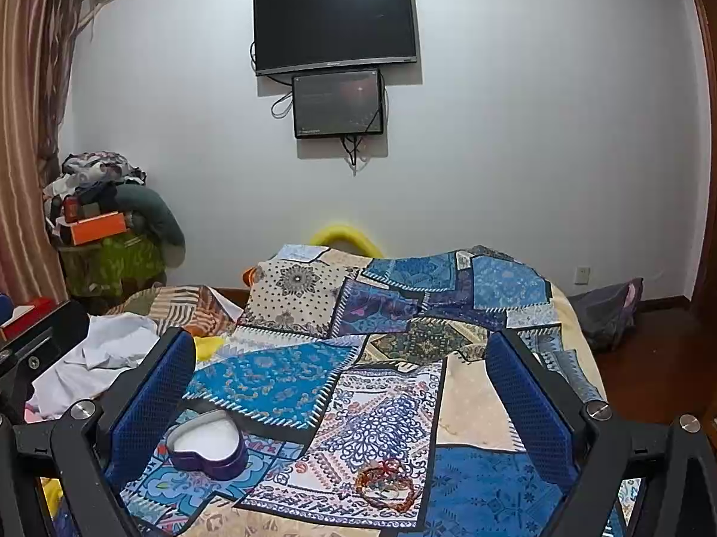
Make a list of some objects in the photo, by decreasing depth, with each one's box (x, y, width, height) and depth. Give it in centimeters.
1. small black monitor: [292, 69, 92, 70]; 151.7 cm
2. orange box: [69, 212, 58, 34]; 139.4 cm
3. gray bag: [569, 278, 74, 74]; 131.3 cm
4. purple heart-shaped box: [165, 410, 83, 71]; 37.9 cm
5. beaded bracelet: [355, 458, 62, 55]; 30.9 cm

